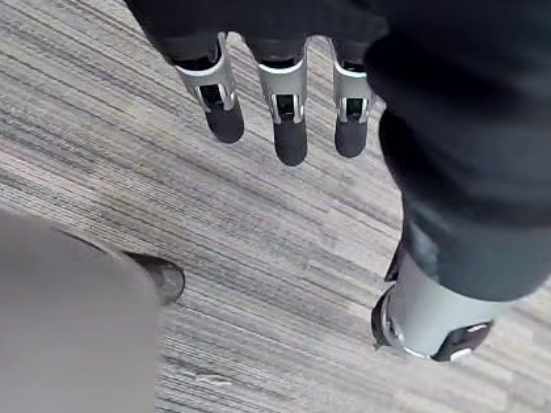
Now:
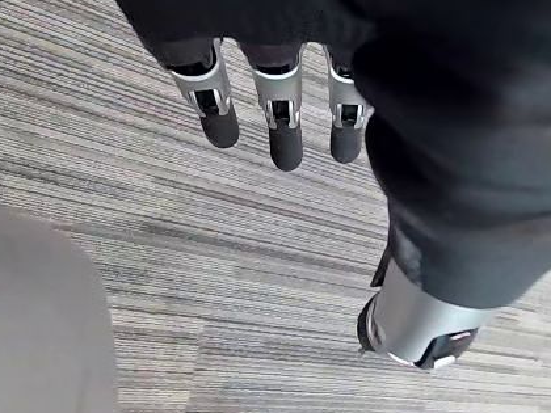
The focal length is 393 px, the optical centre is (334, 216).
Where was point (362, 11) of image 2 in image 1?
on the gripper
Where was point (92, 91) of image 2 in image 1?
hidden
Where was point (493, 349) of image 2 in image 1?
hidden
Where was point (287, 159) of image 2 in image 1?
on the gripper
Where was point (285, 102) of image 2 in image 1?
on the gripper
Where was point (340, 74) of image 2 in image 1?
on the gripper
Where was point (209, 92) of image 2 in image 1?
on the gripper
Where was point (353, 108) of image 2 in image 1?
on the gripper
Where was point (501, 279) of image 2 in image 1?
on the gripper
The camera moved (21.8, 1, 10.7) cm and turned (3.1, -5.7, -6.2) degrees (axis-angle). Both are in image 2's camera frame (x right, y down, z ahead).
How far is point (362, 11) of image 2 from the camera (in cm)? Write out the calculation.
Same point in image 1: it moves with the camera, so can't triangulate
Depth ≈ 6.2 cm
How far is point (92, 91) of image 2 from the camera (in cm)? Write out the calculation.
Same point in image 1: hidden, so can't triangulate
Depth ≈ 54.2 cm
